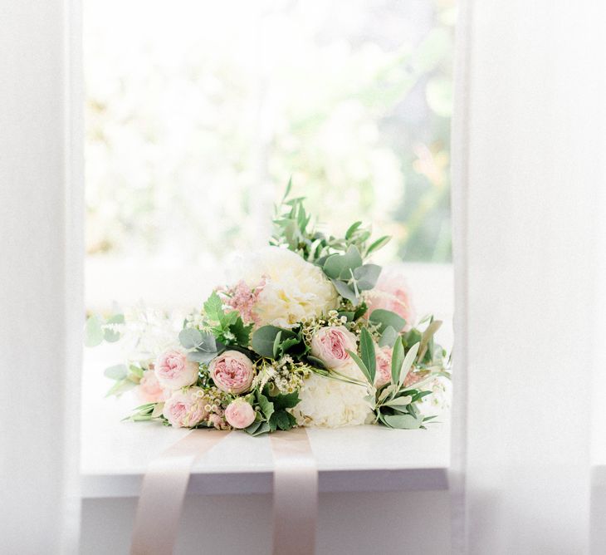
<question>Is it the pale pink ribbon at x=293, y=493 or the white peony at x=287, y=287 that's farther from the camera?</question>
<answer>The white peony</answer>
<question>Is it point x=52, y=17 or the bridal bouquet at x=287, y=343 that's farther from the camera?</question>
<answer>The bridal bouquet at x=287, y=343</answer>
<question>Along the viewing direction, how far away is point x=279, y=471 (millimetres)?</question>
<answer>About 1115 mm</answer>
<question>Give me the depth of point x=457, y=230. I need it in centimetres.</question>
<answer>About 111.2 cm</answer>
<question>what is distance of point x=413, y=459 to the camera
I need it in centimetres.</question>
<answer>About 117.2 cm</answer>
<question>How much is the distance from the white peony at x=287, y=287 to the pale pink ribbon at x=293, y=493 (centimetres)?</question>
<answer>About 27.3 cm</answer>
